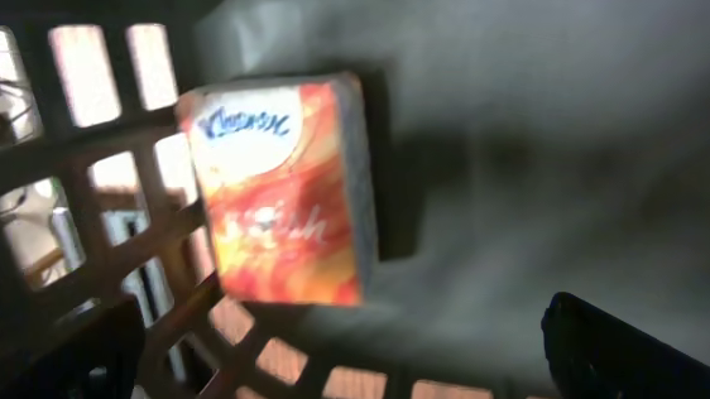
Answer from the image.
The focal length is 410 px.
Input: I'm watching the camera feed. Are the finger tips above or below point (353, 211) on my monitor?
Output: below
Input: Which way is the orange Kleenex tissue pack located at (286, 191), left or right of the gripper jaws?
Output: left
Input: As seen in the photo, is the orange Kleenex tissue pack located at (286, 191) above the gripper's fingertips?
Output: yes
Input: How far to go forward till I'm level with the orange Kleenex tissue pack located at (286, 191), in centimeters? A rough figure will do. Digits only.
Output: 4
